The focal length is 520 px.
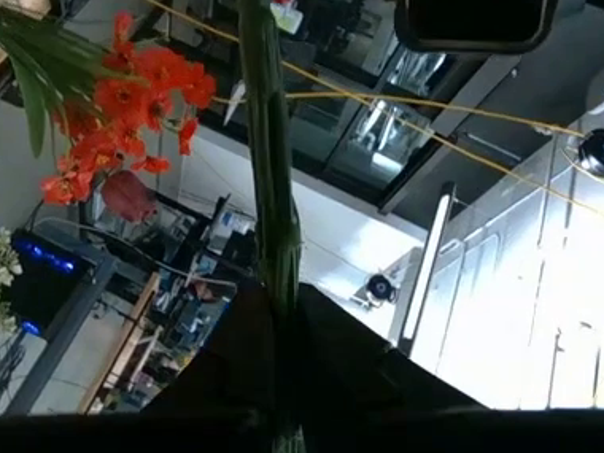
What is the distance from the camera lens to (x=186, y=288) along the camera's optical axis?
3562 mm

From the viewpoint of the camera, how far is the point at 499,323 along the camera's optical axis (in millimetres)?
3860

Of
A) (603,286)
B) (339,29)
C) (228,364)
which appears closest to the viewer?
(228,364)

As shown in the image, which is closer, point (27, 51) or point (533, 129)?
point (27, 51)

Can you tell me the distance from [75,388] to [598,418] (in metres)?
3.449

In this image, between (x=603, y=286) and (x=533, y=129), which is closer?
(x=603, y=286)

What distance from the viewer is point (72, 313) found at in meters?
2.803

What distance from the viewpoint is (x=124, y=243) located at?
3.474 m

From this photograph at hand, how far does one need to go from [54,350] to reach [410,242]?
3824 millimetres

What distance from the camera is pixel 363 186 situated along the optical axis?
5.524 metres

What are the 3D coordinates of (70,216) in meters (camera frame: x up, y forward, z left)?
(0.066, 3.430, 1.618)

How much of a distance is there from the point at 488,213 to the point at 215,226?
241.0 cm

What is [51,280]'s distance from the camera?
9.074 ft

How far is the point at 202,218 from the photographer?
382.6 cm

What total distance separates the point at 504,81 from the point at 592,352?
2.084 meters

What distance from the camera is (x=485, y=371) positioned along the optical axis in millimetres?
3764

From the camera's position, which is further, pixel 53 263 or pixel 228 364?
pixel 53 263

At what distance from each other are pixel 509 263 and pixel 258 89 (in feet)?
14.117

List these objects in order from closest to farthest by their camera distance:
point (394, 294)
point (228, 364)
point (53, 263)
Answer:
point (228, 364) → point (53, 263) → point (394, 294)

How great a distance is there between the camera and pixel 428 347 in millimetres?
4399

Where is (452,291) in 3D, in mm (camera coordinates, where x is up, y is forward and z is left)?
(-542, 4504, -1235)

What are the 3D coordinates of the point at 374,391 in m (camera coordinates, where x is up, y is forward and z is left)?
(-0.020, 0.064, -0.009)

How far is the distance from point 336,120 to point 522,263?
2056 mm
